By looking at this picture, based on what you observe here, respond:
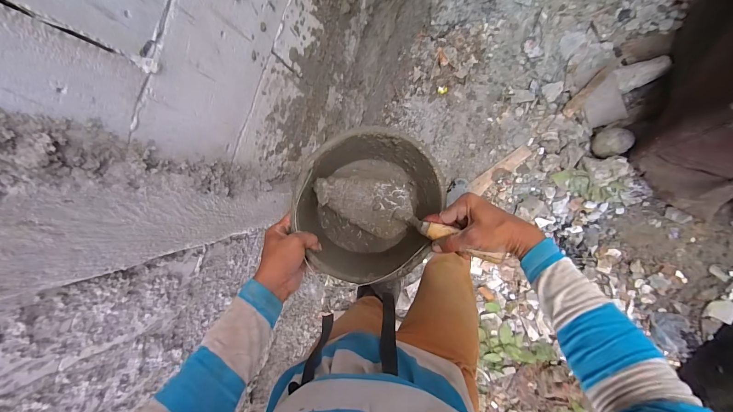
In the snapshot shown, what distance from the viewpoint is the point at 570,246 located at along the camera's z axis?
3.839ft

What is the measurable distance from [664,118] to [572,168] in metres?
0.29

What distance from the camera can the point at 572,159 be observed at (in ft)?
3.69

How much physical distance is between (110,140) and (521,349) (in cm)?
136.9

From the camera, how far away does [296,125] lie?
0.69 meters

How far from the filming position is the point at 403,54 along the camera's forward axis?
119.6cm

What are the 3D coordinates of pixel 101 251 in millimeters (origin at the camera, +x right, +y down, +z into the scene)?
(-276, 47, 325)

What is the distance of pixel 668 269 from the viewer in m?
1.08

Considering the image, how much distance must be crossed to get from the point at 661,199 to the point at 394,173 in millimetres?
1056

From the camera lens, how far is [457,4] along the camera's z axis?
1196 millimetres

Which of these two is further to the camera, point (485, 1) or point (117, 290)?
point (485, 1)

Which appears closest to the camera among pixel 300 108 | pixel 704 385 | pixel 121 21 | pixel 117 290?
pixel 121 21

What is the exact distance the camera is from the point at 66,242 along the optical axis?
0.28 metres

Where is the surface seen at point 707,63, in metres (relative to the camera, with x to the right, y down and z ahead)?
(0.873, -0.366, 0.799)

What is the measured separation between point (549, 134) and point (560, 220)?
1.063ft

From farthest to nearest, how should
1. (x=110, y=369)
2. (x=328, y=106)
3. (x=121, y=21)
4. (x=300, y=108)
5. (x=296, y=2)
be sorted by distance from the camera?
(x=328, y=106), (x=300, y=108), (x=296, y=2), (x=110, y=369), (x=121, y=21)

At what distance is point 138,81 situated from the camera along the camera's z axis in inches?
12.32

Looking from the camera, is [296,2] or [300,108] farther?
[300,108]

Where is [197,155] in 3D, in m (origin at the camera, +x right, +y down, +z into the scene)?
(-0.236, -0.071, 0.434)

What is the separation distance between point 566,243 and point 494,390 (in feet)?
2.08

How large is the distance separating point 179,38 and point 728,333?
1.66 meters

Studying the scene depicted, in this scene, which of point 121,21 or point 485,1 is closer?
point 121,21

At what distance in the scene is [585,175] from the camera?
1113 millimetres
